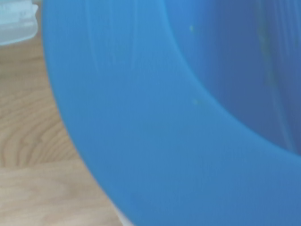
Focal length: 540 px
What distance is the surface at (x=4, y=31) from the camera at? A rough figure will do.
35 cm
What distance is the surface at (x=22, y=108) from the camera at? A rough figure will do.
36 cm
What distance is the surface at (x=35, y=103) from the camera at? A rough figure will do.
36 cm
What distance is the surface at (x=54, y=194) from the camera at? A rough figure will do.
34 cm
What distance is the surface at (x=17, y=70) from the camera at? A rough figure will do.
37 cm
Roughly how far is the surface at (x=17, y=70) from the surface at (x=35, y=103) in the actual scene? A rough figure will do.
3 cm
